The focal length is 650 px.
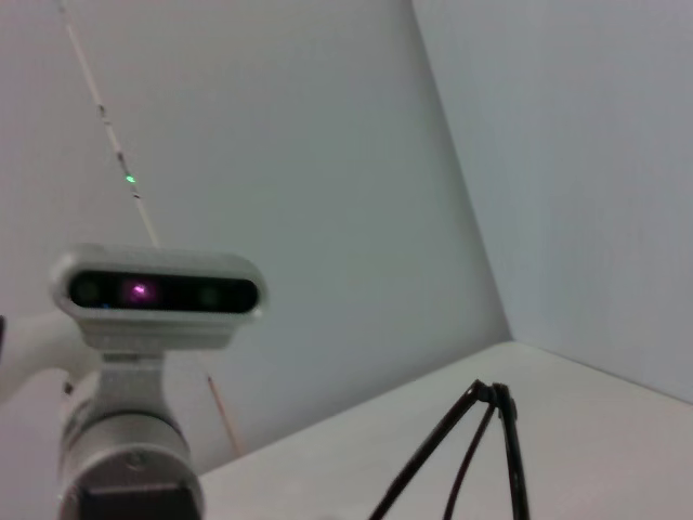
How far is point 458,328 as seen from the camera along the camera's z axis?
0.849 metres

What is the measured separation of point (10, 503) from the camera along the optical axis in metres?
0.653

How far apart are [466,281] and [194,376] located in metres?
0.361

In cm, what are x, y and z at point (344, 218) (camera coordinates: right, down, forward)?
(-1.1, -5.1, 76.8)

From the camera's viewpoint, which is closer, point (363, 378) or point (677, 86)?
point (677, 86)

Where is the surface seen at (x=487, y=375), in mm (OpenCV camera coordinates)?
(158, 134, 776)

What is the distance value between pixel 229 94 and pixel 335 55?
0.434ft

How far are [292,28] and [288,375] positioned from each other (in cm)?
38.8

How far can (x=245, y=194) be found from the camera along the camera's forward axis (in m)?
0.716

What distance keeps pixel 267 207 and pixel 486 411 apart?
12.52 inches

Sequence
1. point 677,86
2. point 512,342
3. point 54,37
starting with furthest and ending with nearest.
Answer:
1. point 512,342
2. point 54,37
3. point 677,86

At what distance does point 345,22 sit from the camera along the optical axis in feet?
2.453

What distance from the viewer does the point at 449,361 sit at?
846mm

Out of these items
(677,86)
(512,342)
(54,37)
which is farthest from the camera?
(512,342)

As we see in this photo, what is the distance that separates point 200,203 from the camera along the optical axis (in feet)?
2.286

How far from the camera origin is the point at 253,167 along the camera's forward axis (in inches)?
28.23

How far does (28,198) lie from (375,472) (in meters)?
0.424

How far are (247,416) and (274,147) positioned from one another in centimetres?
30.2

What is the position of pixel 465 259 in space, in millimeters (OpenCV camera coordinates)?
(144, -3, 846)

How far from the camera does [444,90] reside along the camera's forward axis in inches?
30.95

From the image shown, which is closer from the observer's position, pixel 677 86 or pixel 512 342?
pixel 677 86

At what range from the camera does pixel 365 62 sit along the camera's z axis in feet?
2.495
